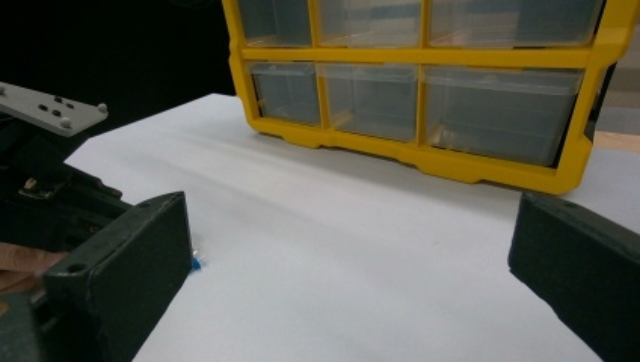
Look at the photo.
(1) Looking at this photo, what's the depth of the organizer at pixel (421, 151) (millimetres)? Digits only.
Solution: 327
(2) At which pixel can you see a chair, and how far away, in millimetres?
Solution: not visible
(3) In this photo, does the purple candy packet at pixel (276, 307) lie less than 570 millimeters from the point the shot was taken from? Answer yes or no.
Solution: no purple candy packet visible
